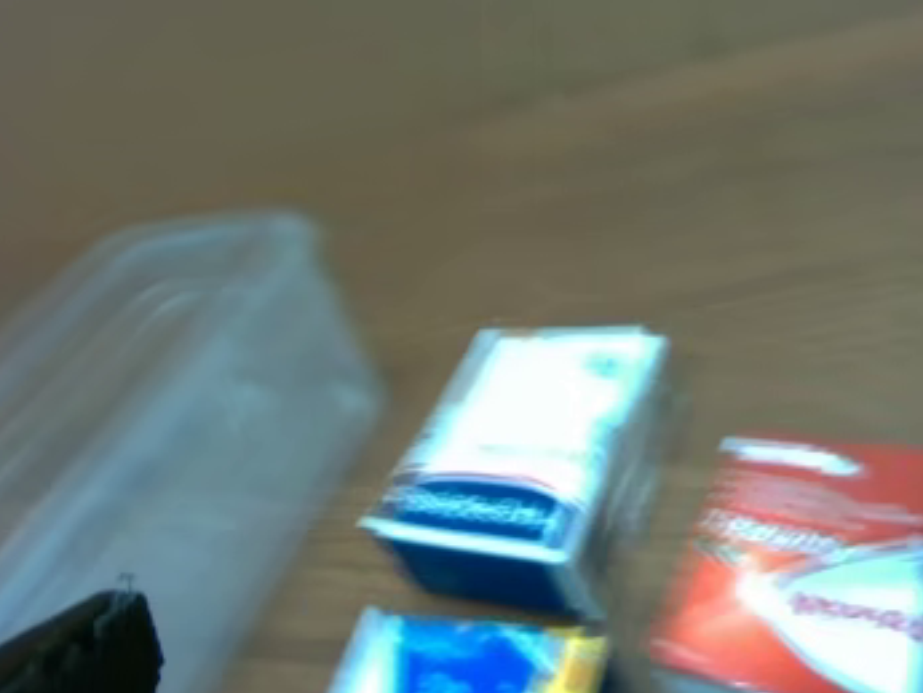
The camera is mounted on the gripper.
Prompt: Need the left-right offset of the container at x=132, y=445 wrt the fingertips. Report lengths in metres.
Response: left by 0.147 m

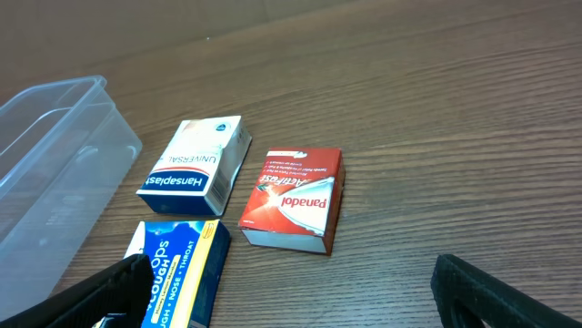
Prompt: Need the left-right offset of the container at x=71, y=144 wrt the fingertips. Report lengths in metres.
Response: left by 0.217 m

